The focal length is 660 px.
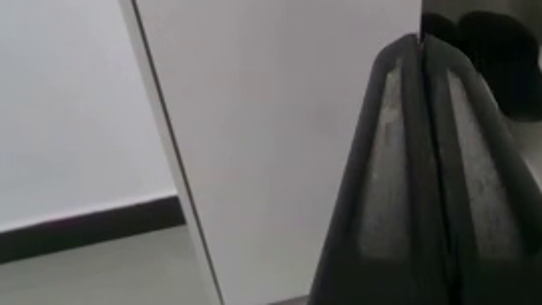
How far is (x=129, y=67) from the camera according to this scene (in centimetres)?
83.9

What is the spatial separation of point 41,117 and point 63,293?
0.28 meters

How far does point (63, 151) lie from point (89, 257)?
199 millimetres

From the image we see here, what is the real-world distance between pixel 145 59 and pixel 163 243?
1.930ft

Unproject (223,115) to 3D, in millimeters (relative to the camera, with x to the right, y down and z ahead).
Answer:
(-39, -32, 567)

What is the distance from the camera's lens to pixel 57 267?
1.04m

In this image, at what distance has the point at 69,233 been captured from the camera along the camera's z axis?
1.04 meters

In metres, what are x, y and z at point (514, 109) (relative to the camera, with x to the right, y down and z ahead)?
(0.270, -0.047, 0.703)

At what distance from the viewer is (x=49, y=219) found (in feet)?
3.34

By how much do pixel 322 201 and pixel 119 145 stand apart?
0.37m

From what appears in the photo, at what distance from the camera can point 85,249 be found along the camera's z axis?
3.473 ft

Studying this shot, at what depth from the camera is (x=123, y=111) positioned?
0.90 meters

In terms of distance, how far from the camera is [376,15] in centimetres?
52.3

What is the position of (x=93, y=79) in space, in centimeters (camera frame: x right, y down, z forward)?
(-21.7, -9.3, 84.7)

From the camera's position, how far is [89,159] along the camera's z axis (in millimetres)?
949

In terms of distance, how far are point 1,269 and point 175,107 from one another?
63.3cm

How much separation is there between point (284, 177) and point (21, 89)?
15.17 inches

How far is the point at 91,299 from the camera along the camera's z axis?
100.6cm
